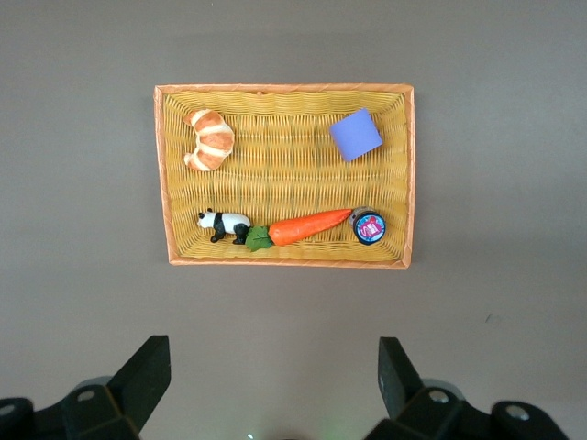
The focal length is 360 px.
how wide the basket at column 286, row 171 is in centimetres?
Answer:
About 27.9 cm.
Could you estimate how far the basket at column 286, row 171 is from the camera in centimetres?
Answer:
That's 61.1 cm.
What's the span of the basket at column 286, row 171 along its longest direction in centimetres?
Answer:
I'd say 39.7 cm.
